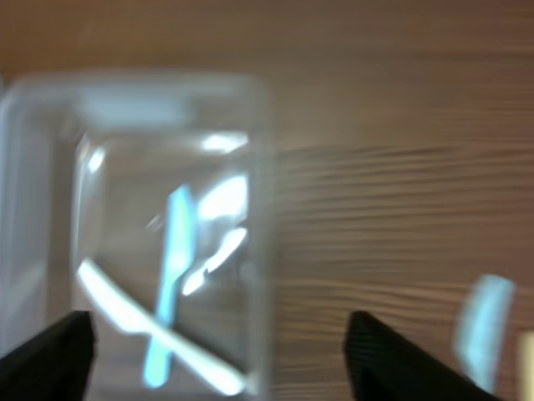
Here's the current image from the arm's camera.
the white plastic utensil at pixel (126, 315) separation from fingertips (metres) ... 0.244
